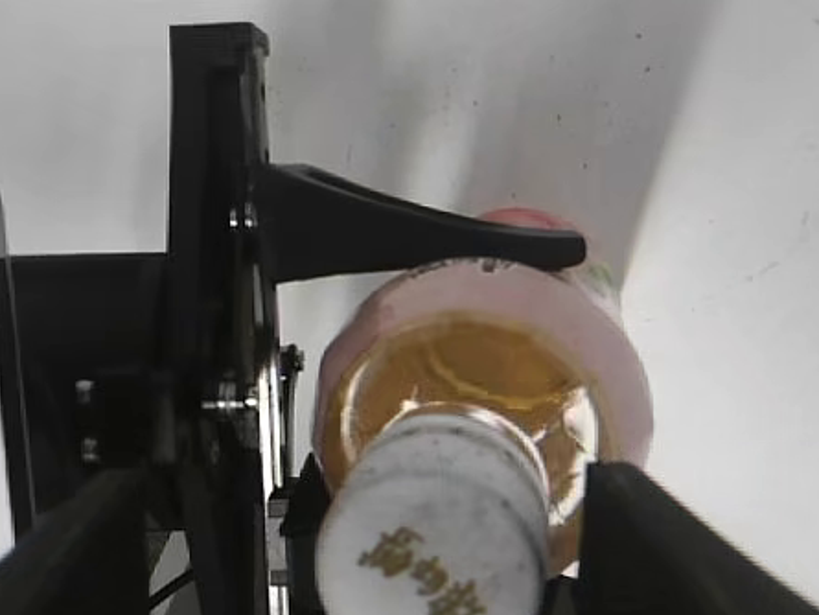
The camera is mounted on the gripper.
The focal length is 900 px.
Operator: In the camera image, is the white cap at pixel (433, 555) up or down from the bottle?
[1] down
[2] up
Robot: 1
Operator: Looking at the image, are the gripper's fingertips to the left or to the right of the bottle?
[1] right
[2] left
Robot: 2
